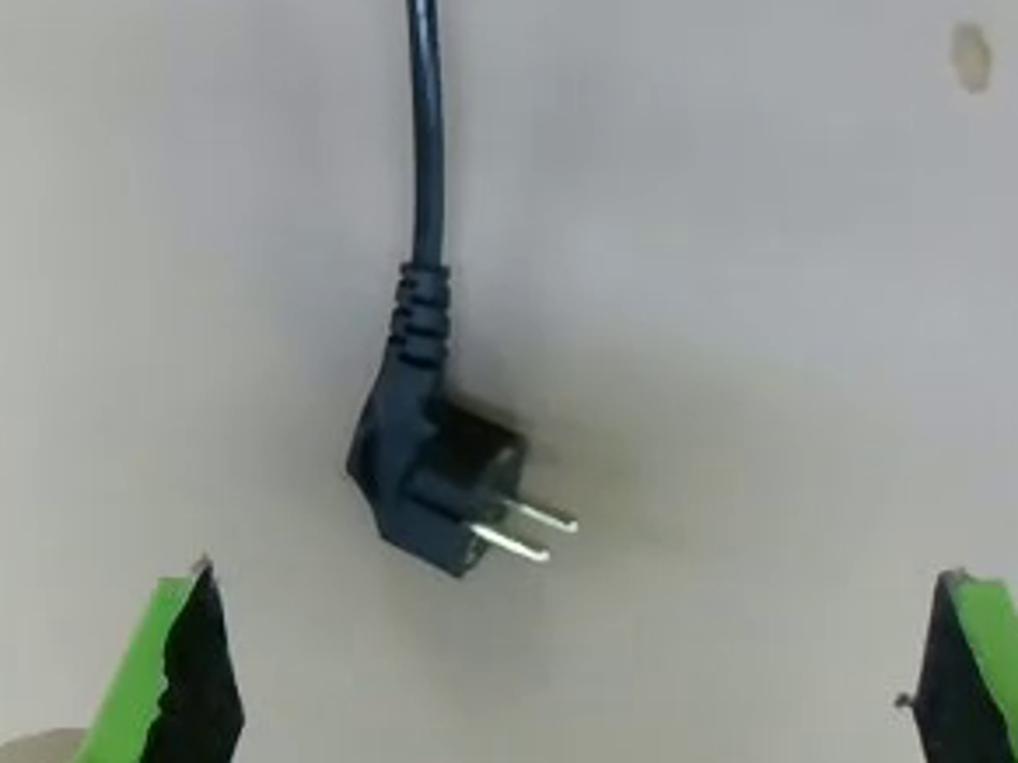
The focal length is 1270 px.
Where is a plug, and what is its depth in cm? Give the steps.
Location: (439, 460)
Endpoints: (350, 475), (478, 410)
Size in the image = √((478 − 350)² + (475 − 410)²) = 144 px
True size ≈ 3.2 cm
Distance = focal length × true size ÷ size in the image = 1270 × 3.2 ÷ 144 = 28.2 cm
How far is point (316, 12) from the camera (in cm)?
30.0
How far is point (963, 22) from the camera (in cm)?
29.3
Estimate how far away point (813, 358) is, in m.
0.297
